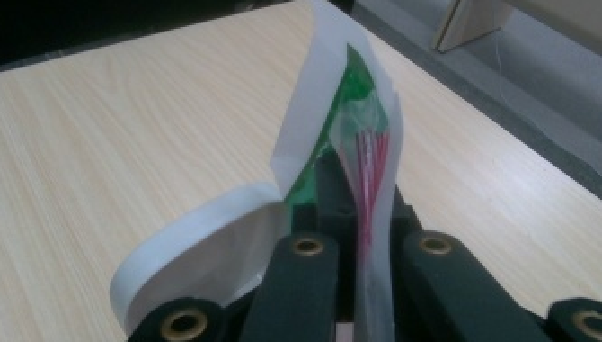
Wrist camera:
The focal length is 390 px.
Operator: how far the point at column 205, row 137 from the point at column 435, row 13
[millimetres]
Robot: 2095 mm
Operator: So is the point at column 410, row 47 further from the camera than 3600 mm, would you say? Return a boolean.
Robot: False
Operator: At what distance from the camera does the point at column 324, row 182 appear, in millimetres?
Robot: 91 mm
Operator: How far into the scene is the point at column 502, row 40, counting from the camera, in millimetres?
Robot: 2036 mm
Operator: the camera and the point at column 205, row 137 less than 800 mm apart? Return a boolean.
Robot: True
Operator: Kindly provide the distance between the point at column 410, row 47 and the point at column 324, row 182. [millimetres]
Robot: 1939 mm
Operator: How far is it from the point at column 502, row 40 over to the point at column 414, row 269, in millimetres?
Robot: 2351 mm
